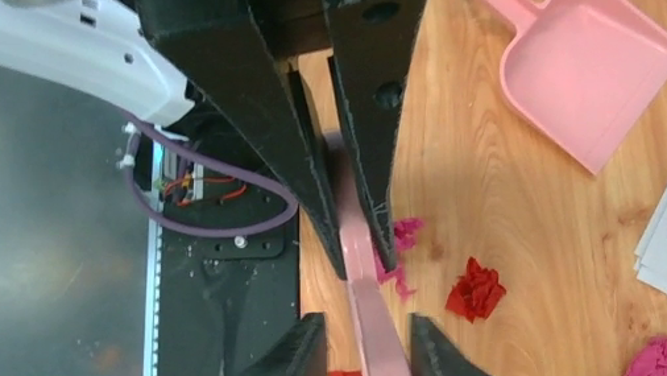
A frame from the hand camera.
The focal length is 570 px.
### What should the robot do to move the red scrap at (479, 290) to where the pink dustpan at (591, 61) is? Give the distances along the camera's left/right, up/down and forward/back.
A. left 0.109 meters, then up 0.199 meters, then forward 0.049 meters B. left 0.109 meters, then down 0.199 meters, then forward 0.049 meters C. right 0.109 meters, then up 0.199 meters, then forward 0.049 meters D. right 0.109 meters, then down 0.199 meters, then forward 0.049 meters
C

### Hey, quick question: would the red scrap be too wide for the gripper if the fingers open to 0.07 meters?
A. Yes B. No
B

